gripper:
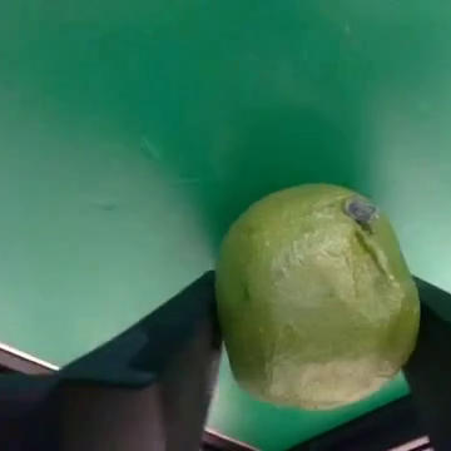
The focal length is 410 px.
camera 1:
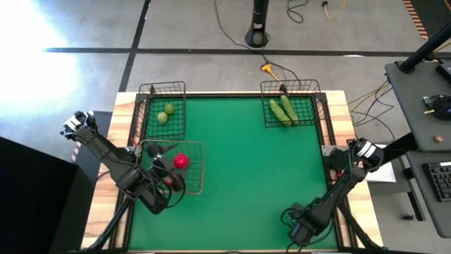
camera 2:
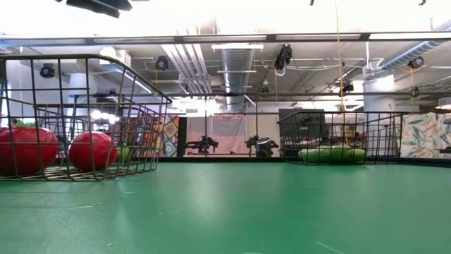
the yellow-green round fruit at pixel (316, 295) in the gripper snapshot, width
about 4.1 cm
